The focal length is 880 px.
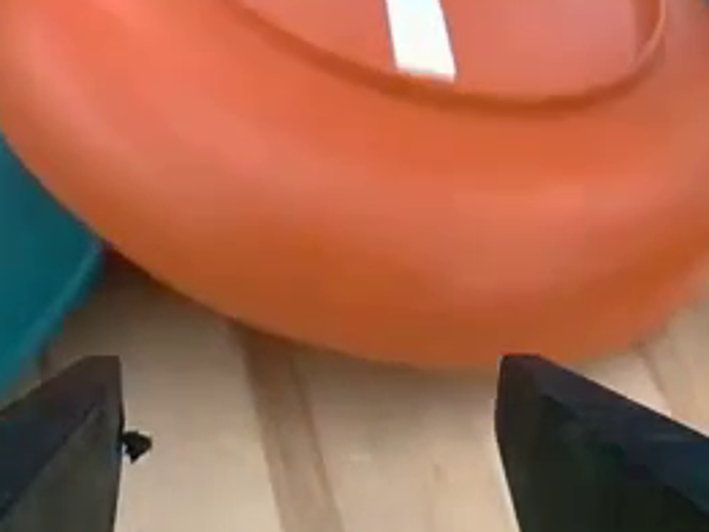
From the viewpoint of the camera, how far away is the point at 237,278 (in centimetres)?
15.8

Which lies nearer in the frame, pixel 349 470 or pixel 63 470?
pixel 63 470

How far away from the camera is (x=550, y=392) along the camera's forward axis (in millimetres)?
96

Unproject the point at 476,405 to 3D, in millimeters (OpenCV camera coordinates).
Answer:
(25, 29, 190)

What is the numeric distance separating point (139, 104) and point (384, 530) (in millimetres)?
93

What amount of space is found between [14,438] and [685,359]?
0.161 m

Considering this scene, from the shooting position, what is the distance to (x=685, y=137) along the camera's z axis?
19.0 cm

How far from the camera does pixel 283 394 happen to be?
18.5 cm

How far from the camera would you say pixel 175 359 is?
0.186m

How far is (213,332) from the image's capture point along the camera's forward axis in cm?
19.1

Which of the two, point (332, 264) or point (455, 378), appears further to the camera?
point (455, 378)

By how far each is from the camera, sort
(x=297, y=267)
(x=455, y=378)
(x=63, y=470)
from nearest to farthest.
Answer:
(x=63, y=470) → (x=297, y=267) → (x=455, y=378)

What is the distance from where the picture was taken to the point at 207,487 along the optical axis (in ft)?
0.563

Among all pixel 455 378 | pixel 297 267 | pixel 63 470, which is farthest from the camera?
pixel 455 378

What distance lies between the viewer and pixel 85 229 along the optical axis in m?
0.173

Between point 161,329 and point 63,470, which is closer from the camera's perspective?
point 63,470

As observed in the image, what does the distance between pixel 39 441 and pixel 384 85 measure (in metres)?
0.106

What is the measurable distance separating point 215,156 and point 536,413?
8.2 centimetres

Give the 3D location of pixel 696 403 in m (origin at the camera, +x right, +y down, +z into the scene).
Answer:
(0.071, 0.029, 0.196)

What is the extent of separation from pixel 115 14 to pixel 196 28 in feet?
0.053

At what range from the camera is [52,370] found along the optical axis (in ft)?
0.595

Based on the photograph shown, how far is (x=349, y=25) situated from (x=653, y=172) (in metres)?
0.067

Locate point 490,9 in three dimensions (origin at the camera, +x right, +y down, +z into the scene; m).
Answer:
(0.027, -0.053, 0.186)
